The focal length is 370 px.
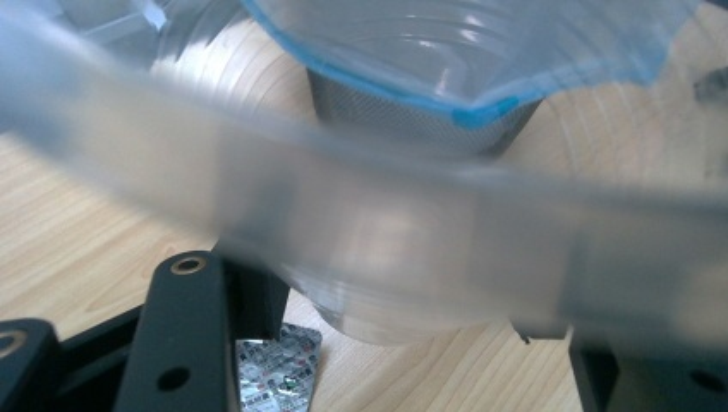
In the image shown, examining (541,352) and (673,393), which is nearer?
(673,393)

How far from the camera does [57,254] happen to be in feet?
0.904

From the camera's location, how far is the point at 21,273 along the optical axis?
268mm

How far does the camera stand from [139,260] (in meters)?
0.274

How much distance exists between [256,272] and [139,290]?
9.15 inches

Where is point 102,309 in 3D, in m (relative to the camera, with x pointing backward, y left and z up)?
(-0.256, 0.181, -0.072)

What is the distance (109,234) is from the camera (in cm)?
28.4

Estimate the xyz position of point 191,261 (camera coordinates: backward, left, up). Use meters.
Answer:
(-0.076, 0.035, -0.011)

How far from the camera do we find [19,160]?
0.318 meters

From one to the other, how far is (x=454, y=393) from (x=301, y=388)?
0.095m

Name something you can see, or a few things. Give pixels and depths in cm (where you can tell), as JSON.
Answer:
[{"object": "clear plastic cup", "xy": [404, 232]}, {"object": "foil blister pack", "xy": [277, 369], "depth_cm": 22.7}]

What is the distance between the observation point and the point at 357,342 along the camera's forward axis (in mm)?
246

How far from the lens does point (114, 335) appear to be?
6.6 cm

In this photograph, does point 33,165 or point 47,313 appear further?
point 33,165

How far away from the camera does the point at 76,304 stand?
0.843 ft

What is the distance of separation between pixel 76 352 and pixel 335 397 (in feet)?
0.641

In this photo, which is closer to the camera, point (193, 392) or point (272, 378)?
point (193, 392)

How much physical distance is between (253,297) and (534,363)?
0.742ft
